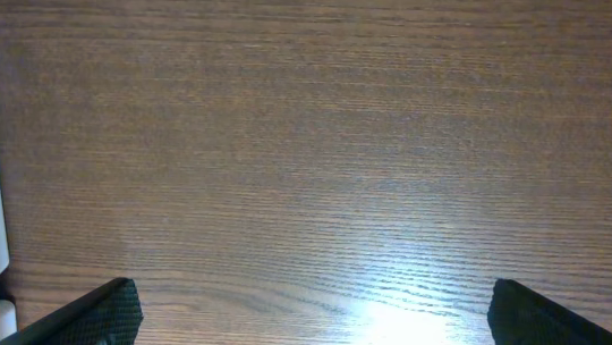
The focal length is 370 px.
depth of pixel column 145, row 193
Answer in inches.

That's 9.1 in.

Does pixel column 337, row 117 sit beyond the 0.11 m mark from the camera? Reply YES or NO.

YES

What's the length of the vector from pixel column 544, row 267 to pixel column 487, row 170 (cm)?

About 7.9 cm.

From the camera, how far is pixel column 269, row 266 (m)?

Approximately 0.242 m.

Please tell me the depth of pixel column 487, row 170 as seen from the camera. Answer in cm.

Maybe 22.5 cm.

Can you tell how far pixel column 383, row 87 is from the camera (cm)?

21.5 cm or so.

